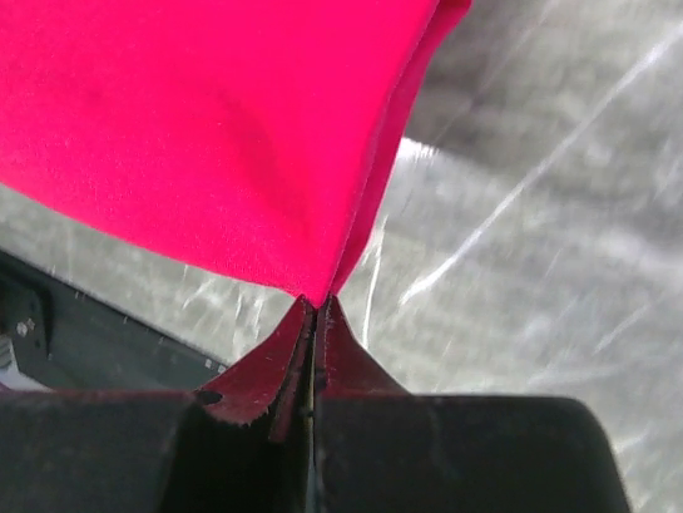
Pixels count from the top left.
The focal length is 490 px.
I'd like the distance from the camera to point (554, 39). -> around 18.5 cm
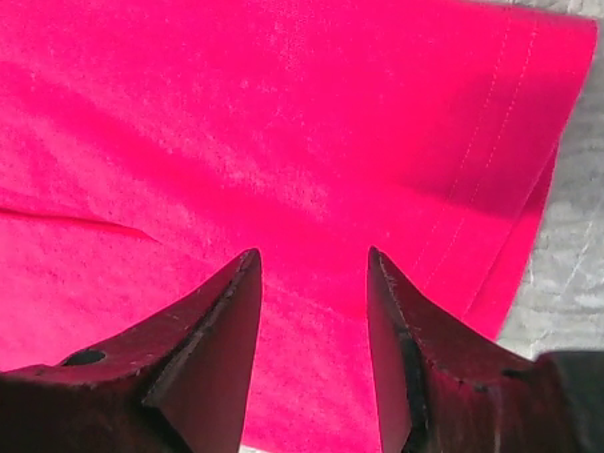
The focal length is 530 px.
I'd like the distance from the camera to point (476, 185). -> around 15.9 cm
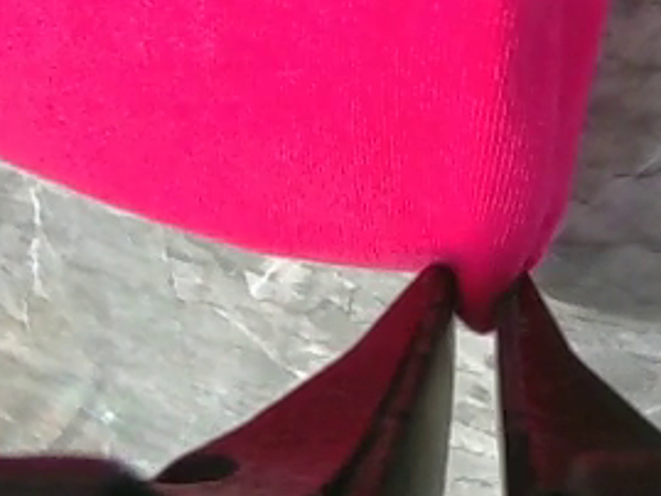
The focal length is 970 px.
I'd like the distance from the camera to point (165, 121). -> around 15.8 cm
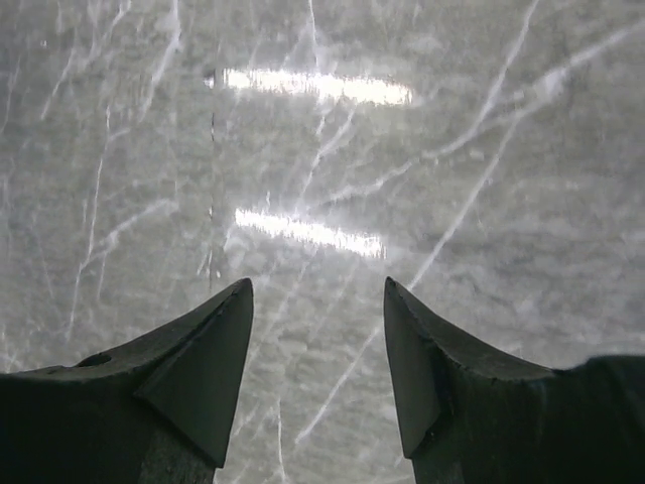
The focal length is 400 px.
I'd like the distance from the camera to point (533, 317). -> around 26.4 cm
